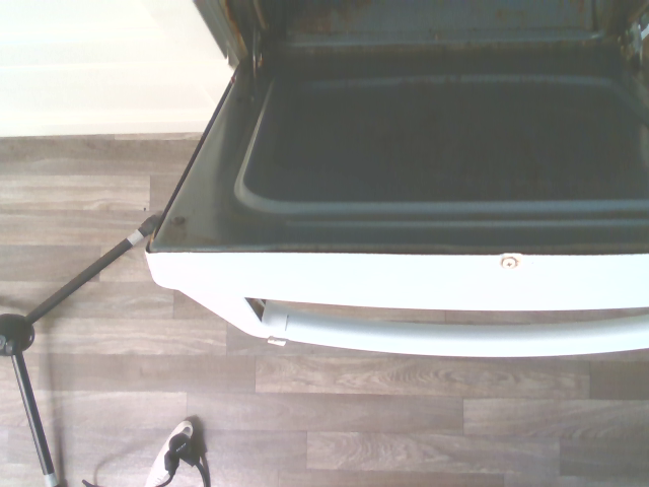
Prompt: The spot at pixel <196, 360> closer than 90 in to the lens? True or false?
Response: true

Prompt: Could you work out the distance between the spot at pixel <177, 351> and the spot at pixel <79, 260>, in inches?
Response: 9.9 in

Prompt: Along the viewing direction, how far away is the spot at pixel <79, 260>, in inches?
Response: 45.5 in

Prompt: How much distance separates the camera from the spot at pixel <68, 332>, in inches?
Response: 45.6 in

Prompt: please estimate depth for the spot at pixel <177, 351>
In inches, please.
Response: 45.2 in

Prompt: How far into the scene is the spot at pixel <127, 338>, counting from the camera, in inches?
Response: 45.4 in

